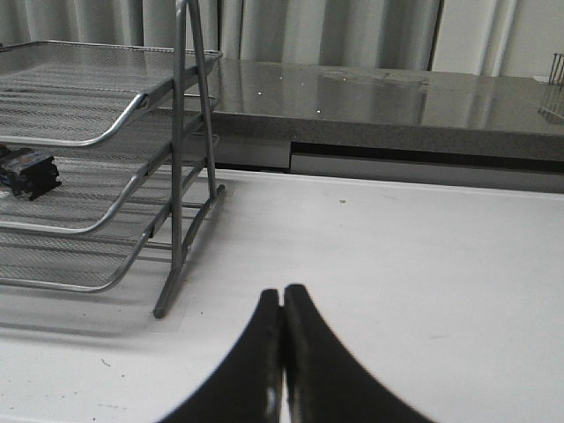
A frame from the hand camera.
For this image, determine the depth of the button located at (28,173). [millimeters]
358 millimeters
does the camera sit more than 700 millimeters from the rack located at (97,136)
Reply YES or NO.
NO
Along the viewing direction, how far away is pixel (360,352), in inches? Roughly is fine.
14 inches
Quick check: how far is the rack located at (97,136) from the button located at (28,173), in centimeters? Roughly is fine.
9 centimeters
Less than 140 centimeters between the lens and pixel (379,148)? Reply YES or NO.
YES
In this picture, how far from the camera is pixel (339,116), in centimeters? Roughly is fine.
67 centimeters
